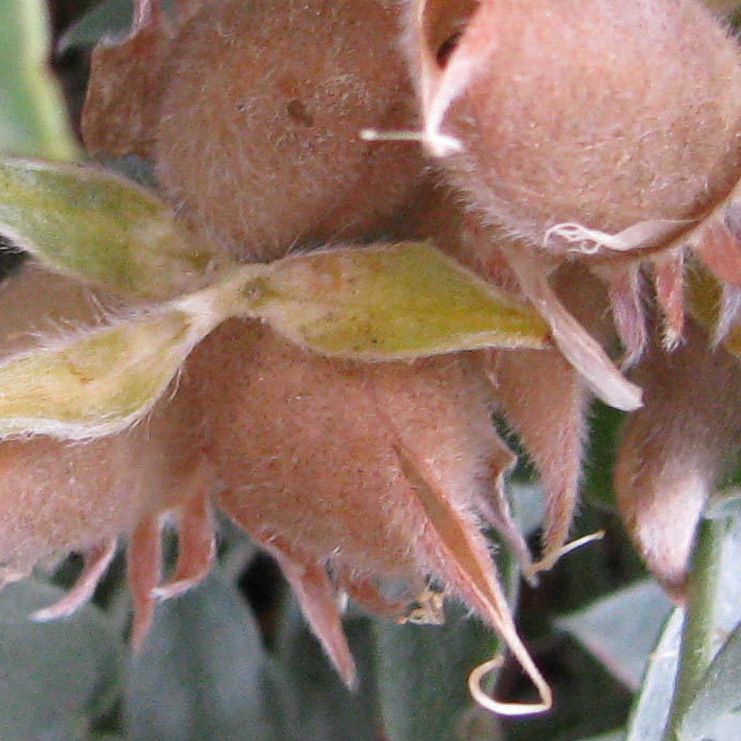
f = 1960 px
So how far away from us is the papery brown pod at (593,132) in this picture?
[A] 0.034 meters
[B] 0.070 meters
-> [B]
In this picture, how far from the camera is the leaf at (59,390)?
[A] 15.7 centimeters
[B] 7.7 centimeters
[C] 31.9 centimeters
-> [B]
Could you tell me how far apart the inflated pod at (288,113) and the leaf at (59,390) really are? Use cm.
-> 1.4 centimeters
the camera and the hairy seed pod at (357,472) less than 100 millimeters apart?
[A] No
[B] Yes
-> [B]
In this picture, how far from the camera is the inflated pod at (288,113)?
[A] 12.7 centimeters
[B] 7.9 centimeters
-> [B]
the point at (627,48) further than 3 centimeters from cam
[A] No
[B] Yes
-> [B]
